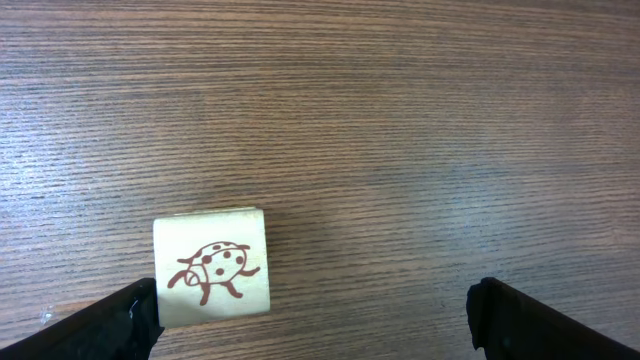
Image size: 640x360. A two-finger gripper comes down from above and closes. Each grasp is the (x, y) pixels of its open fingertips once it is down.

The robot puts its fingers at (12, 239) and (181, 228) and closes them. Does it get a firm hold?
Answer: No

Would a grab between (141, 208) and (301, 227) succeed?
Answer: Yes

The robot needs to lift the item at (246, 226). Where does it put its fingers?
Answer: [[146, 259], [294, 244]]

